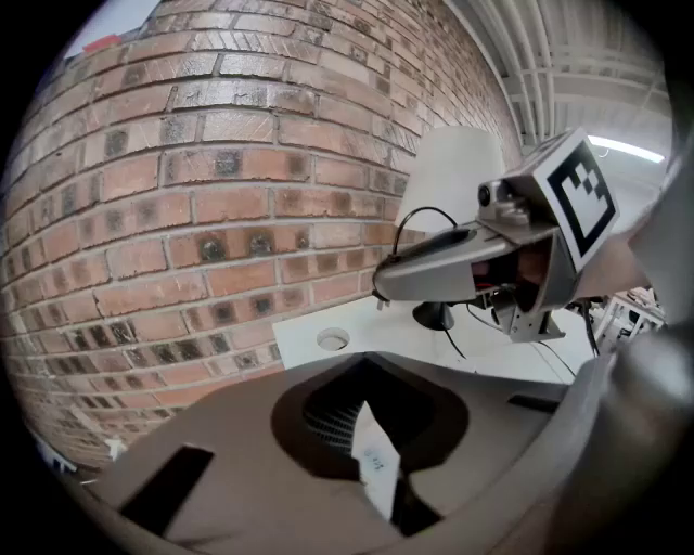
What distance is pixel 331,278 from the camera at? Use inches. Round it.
Around 14 in.
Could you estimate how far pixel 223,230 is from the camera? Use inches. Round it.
Around 8 in.
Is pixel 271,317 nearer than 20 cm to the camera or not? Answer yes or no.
No.
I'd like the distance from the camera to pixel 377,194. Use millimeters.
Around 349 mm.
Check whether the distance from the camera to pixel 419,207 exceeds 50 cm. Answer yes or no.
No.
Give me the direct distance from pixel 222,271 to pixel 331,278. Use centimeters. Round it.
Around 21 cm.
